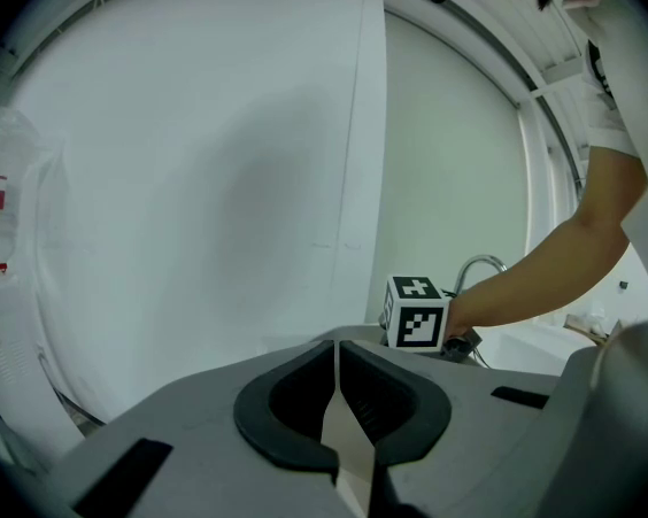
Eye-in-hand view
The depth of the point at column 452, row 203 is 551 millimetres.
The point at column 203, row 195 has a depth from the camera of 315 millimetres.
The distance from the camera to the point at column 410, row 260 is 546 millimetres.
The camera sees the point at column 434, row 335 at a depth of 171 millimetres.
Looking through the camera, the point at column 226, row 122 is about 300 millimetres away.
The point at column 456, row 215 is more remote from the camera than the point at column 369, row 221 by 165 millimetres.
